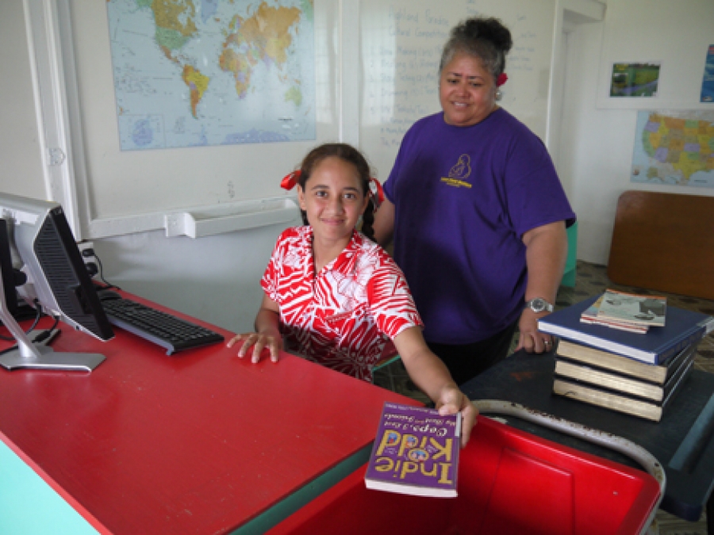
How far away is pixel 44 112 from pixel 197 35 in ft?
2.33

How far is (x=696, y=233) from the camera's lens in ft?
14.9

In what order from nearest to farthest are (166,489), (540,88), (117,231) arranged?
1. (166,489)
2. (117,231)
3. (540,88)

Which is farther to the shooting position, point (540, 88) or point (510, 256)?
point (540, 88)

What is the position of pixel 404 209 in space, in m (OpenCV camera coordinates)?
(0.16, -0.19, 1.80)

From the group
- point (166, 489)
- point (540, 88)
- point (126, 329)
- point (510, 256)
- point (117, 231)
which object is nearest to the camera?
point (166, 489)

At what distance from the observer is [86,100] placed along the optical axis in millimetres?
2031

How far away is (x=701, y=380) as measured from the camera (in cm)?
125

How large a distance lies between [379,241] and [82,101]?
1.19 meters

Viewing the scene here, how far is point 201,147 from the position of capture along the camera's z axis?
242 centimetres

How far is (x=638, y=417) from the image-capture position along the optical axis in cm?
109

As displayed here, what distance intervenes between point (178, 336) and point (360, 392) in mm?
509

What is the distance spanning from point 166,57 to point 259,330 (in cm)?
134

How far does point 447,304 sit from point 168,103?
141 centimetres

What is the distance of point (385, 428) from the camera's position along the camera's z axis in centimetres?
89

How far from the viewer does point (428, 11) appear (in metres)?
3.35

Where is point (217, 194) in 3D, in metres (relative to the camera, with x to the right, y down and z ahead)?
(-0.64, -0.33, 2.54)

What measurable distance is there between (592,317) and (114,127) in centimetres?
184

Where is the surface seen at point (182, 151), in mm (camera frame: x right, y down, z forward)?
(-743, -492, 2363)

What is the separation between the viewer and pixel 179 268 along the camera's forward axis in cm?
247

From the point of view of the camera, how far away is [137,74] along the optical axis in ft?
7.04

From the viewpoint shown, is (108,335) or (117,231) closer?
(108,335)

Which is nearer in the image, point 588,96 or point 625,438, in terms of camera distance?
point 625,438
